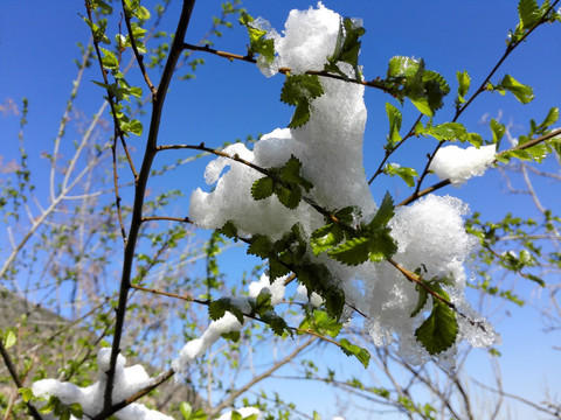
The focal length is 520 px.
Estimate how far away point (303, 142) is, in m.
0.382
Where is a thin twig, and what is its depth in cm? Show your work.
Pixel: (286, 69)
Edges: (184, 46), (387, 88)
Size in the image = sqrt((387 - 184)^2 + (88 - 46)^2) = 207 px
Actual size ≈ 13.3 cm
Depth = focal length * actual size / size in the image = 520 * 13.3 / 207 = 33.4 cm
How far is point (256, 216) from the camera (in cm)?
41.0
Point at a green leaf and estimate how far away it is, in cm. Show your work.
Pixel: (438, 326)
Edges: (434, 354), (443, 291)
Size in the image = sqrt((443 - 434)^2 + (354 - 291)^2) = 64 px
Actual size ≈ 4.0 cm
Depth = focal length * actual size / size in the image = 520 * 4.0 / 64 = 32.5 cm
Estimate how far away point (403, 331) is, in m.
0.384
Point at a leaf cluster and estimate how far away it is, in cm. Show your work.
Pixel: (359, 238)
Edges: (312, 250), (389, 230)
Size in the image = sqrt((389 - 312)^2 + (250 - 230)^2) = 80 px
Actual size ≈ 4.8 cm
Depth = focal length * actual size / size in the image = 520 * 4.8 / 80 = 31.2 cm
